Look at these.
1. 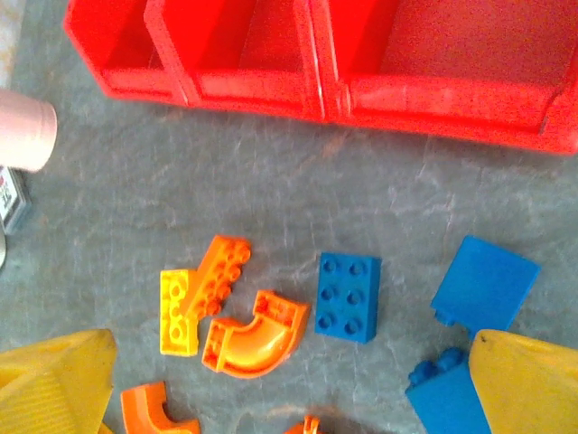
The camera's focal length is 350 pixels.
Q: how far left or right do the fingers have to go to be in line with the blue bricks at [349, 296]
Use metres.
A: right by 0.03
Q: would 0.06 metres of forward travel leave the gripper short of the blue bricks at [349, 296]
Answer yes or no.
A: Yes.
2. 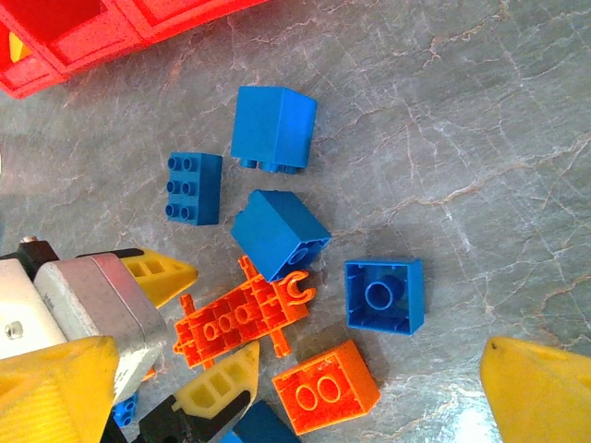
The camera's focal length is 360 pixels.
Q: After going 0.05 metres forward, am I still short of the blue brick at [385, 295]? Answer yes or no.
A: Yes.
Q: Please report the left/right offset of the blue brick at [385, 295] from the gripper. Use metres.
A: right by 0.04
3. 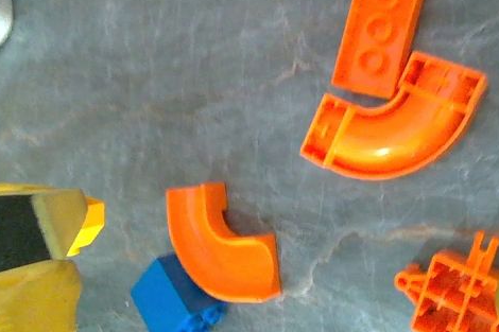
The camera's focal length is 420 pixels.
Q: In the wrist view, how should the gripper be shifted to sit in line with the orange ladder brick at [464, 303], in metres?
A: right by 0.07; down by 0.06
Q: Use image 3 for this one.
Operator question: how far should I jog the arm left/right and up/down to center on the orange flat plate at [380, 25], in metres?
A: right by 0.04; up by 0.03
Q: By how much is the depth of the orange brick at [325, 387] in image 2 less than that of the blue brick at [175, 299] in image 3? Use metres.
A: 0.04
